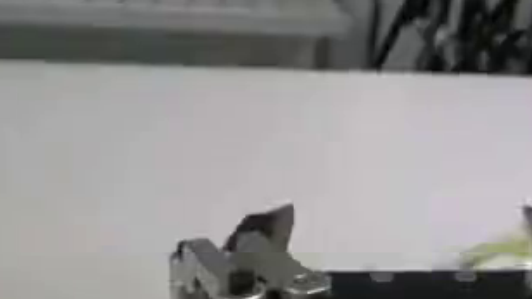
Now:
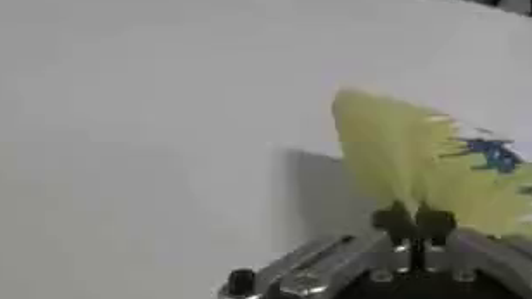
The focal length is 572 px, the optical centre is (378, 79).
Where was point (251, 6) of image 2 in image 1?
[109, 135]
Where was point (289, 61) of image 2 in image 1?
[148, 190]
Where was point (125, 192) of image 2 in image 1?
out of view
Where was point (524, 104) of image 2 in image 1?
[392, 174]
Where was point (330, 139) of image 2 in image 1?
hidden
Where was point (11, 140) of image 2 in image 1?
out of view
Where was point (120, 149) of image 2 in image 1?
out of view
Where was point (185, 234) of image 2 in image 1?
out of view
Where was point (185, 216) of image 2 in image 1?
out of view
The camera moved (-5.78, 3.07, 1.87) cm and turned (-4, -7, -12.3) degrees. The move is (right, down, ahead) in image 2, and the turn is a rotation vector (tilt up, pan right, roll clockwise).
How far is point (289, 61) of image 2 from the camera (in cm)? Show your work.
In image 1: (148, 190)
Lens distortion: small
Corrected for the turn = (148, 190) rotated by (4, 7, 12.3) degrees = (214, 104)
Shift in x = 214 - 289 = -75 px
Pixels from centre = 214 - 378 = -164 px
Depth = (focal length × move right - pixels from centre × move ahead) / shift = (572 × (-5.78) - (-164) × 1.87) / (-75) = (-3306.16 - (-306.68)) / (-75) = -2999.48 / (-75) = 40.0 cm
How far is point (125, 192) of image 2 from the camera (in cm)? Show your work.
In image 1: out of view, so can't triangulate
Depth ≈ 24.3 cm
